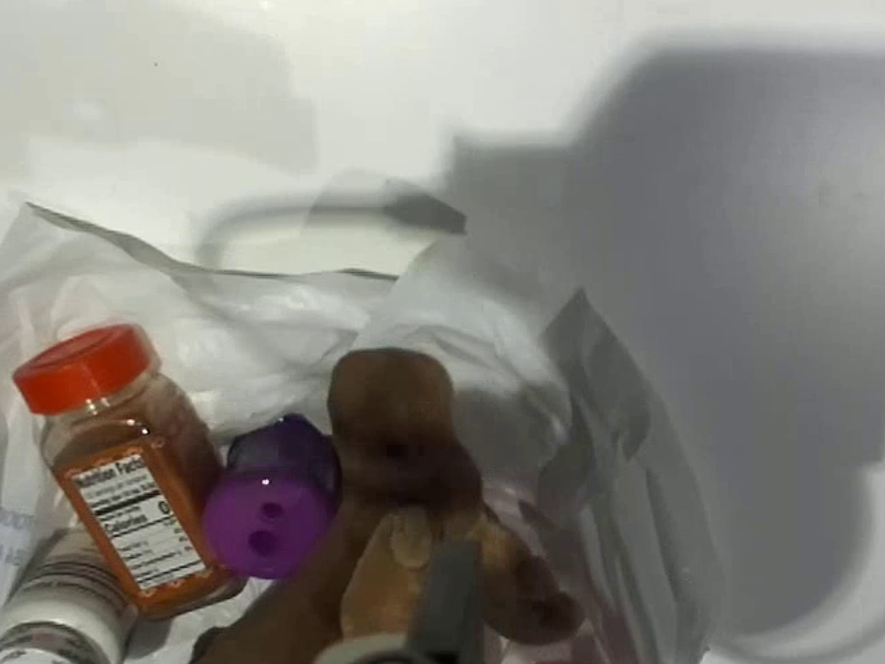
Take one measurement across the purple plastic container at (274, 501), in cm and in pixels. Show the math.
Actual size: about 6.4 cm
Opposite edges: (242, 575), (307, 422)
Size in the image = sqrt((307 - 242)^2 + (575 - 422)^2) = 166 px
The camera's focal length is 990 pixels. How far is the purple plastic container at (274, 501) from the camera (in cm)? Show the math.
Depth = focal length * actual size / size in the image = 990 * 6.4 / 166 = 38.2 cm
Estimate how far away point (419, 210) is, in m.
0.37
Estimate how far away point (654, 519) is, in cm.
37.6
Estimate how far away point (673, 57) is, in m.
0.36
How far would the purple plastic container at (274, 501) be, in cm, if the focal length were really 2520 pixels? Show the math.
Depth = focal length * actual size / size in the image = 2520 * 6.4 / 166 = 97.2 cm
